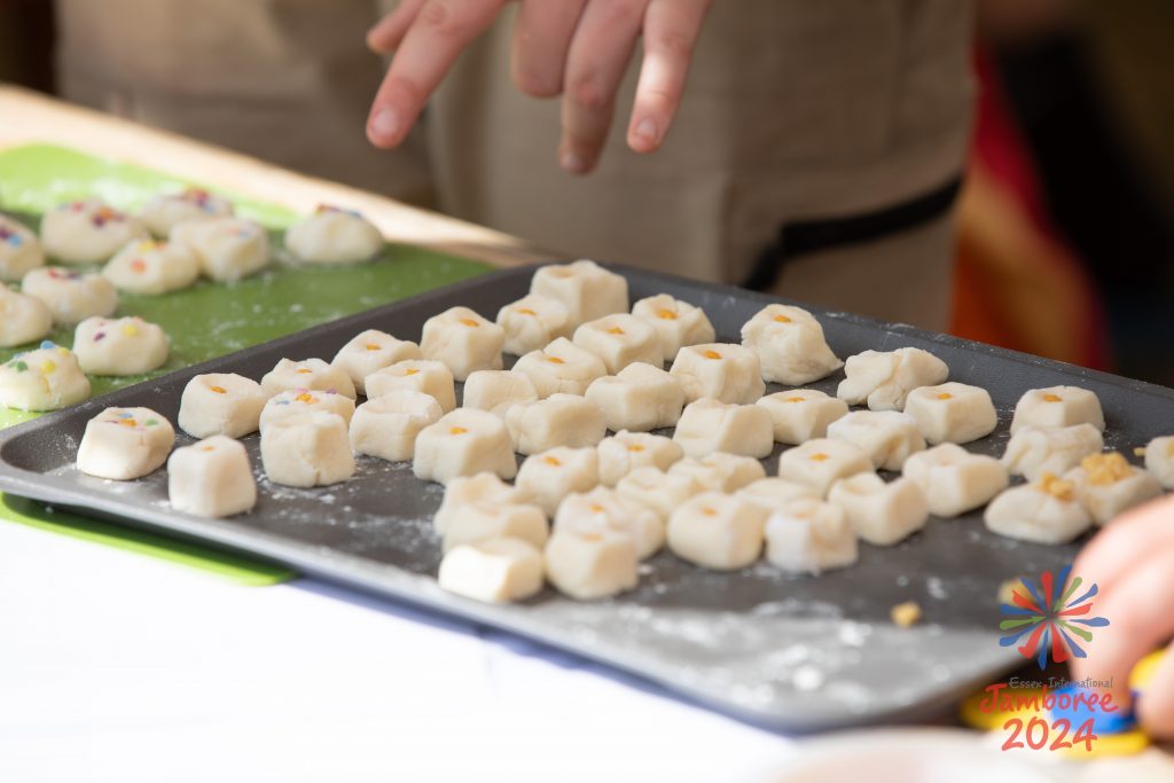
1. What's the depth of the white dough ball at column 889, row 377 in this frame?
A) 43.6 cm
B) 70.9 cm
B
2. how about the white fondant sweet at column 493, row 571, is it farther than 39 cm from the camera
A) No
B) Yes
B
3. Depth estimate for the surface at column 87, row 665, please.
A) 102.2 cm
B) 57.8 cm
C) 32.8 cm
B
4. Work out whether the surface at column 756, row 149 or the surface at column 425, row 495 is the more distant one.
A) the surface at column 425, row 495
B) the surface at column 756, row 149
B
5. Determine whether the surface at column 656, row 502 is located at a distance greater than 100 cm from the camera.
A) Yes
B) No
B
